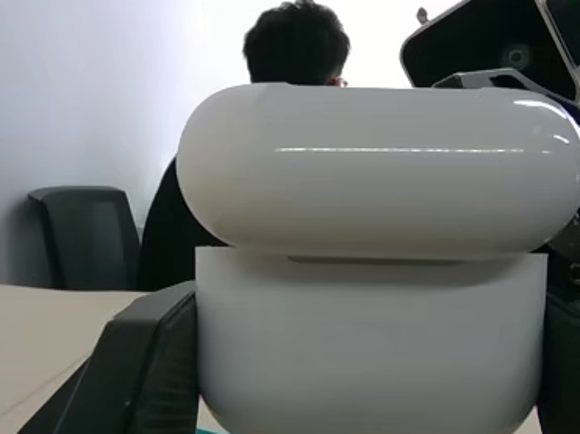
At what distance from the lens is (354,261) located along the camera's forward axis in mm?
84

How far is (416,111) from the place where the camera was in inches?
3.06

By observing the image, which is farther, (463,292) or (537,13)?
(537,13)

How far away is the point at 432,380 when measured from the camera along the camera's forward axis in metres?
0.083

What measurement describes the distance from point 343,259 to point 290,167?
0.054 feet

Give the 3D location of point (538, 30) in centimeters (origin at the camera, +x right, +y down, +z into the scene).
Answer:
(6.7, -5.1, 16.7)

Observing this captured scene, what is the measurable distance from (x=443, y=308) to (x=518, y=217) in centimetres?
1.6

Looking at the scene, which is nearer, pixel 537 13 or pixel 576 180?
pixel 576 180

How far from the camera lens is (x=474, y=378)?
0.081 metres

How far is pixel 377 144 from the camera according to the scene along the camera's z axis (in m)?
0.075

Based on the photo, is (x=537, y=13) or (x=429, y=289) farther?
(x=537, y=13)

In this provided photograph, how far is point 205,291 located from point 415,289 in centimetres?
3.0

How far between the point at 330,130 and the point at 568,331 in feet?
0.137

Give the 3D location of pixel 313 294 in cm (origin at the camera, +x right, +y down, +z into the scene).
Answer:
(0.3, 1.1, 8.5)

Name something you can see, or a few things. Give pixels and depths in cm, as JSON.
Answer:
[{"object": "white case", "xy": [369, 339], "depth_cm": 8.4}]

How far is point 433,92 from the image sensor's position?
80 mm

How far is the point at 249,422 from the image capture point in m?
0.088

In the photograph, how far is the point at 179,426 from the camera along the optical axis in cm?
8.0
